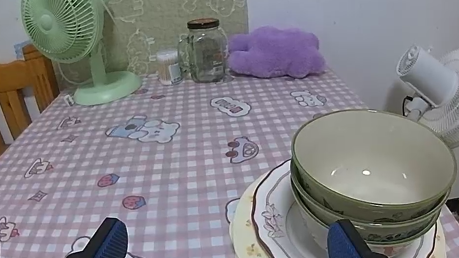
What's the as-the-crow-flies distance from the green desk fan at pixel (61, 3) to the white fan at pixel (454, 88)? Approx. 89.6 cm.
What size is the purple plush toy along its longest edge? Approx. 21.3 cm.
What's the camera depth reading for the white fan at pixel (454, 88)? Approx. 59.0 cm.
